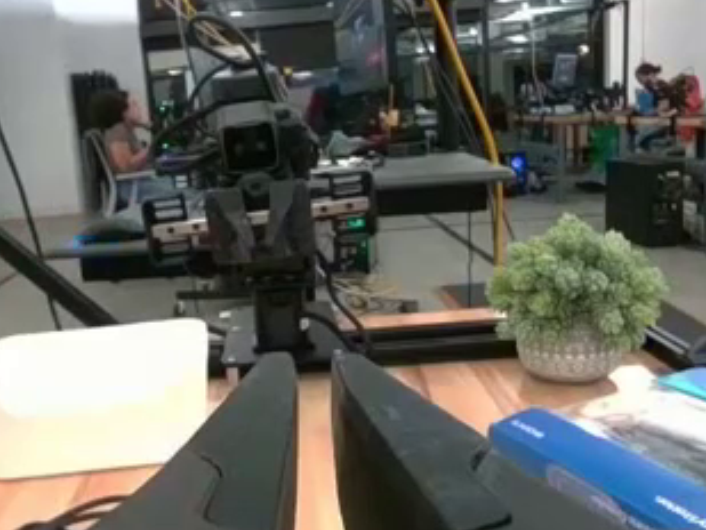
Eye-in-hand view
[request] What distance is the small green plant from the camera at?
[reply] 619 millimetres
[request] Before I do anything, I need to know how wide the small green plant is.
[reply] 132 millimetres
